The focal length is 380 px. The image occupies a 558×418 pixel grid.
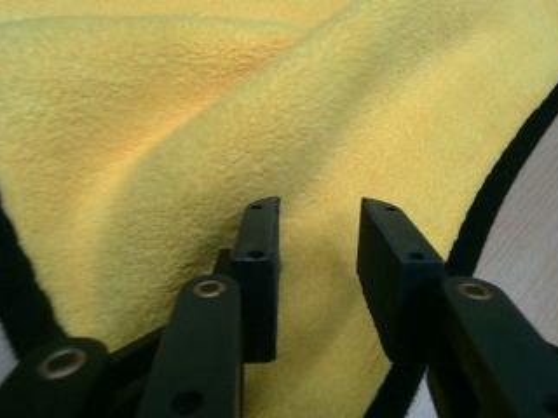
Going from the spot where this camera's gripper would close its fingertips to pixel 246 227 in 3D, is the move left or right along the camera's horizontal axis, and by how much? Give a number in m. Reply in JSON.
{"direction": "left", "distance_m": 0.019}

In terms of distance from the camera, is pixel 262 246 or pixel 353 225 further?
pixel 353 225

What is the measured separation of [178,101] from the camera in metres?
0.13

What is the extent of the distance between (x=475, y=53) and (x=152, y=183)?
17.6cm

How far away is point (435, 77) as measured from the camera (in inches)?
6.85

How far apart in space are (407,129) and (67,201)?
0.13 m

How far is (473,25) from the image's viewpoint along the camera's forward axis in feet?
0.65

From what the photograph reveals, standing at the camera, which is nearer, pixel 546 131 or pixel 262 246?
pixel 262 246

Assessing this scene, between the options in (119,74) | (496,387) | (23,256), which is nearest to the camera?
(496,387)

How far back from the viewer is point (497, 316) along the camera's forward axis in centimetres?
6.1

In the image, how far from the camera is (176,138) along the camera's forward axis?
0.374 feet

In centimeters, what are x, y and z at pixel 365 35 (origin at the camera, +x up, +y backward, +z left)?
(7.5, -16.2, -3.7)

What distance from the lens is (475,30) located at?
19.6cm

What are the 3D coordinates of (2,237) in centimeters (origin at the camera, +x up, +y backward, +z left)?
(-0.7, -9.3, 6.8)

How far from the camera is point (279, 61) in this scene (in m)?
0.14

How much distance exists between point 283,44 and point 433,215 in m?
0.09

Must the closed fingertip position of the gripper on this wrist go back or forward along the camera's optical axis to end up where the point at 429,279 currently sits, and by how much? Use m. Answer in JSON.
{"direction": "back", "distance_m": 0.040}

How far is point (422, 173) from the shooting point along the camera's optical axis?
145 millimetres

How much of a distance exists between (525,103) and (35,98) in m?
0.21

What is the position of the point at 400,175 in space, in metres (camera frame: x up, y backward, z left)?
(0.013, -0.141, -0.045)

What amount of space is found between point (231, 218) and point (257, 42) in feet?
0.27

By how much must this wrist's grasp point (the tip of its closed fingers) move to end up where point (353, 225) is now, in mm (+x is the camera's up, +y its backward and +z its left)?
(1, -10, -12)

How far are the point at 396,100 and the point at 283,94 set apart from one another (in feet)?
0.20

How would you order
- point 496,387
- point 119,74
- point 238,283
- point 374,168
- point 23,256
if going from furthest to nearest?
point 374,168, point 119,74, point 23,256, point 238,283, point 496,387

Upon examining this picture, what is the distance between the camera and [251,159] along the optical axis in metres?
0.12

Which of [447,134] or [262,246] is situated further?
[447,134]

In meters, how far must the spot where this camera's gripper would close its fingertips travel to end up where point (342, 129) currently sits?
0.05
